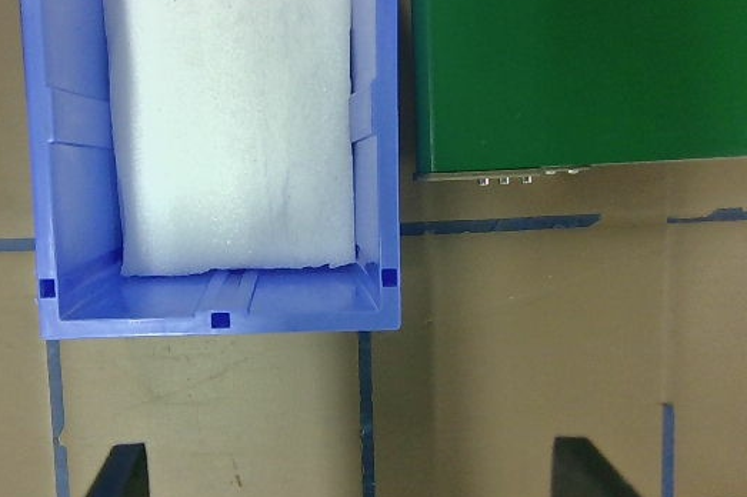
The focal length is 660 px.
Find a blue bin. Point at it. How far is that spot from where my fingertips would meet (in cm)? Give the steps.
Where the fingertips would meet: at (345, 458), depth ~ 16.0 cm
Blue bin: at (87, 300), depth ~ 40.8 cm
Ahead = object depth - fingertip depth = 40.8 - 16.0 = 24.8 cm
Right of the fingertips ~ -13.9 cm
Down from the fingertips ~ -0.8 cm
Straight-line distance = sqrt(ahead**2 + right**2 + down**2) = sqrt(24.8**2 + (-13.9)**2 + (-0.8)**2) = 28.4 cm
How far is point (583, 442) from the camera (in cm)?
14.2
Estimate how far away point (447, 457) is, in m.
0.526
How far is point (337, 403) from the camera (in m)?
0.520
